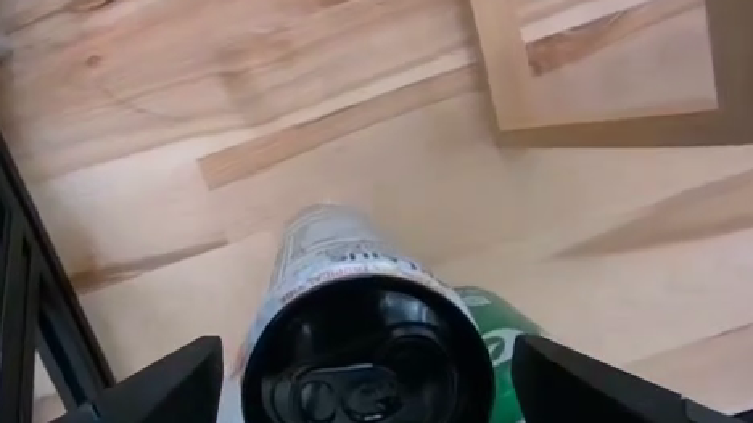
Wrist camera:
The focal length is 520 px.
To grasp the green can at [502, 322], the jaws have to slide right.
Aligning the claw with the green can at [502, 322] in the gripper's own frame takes 2.3 inches right and 1.3 inches down.
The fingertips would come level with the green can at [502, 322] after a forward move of 3.5 inches.
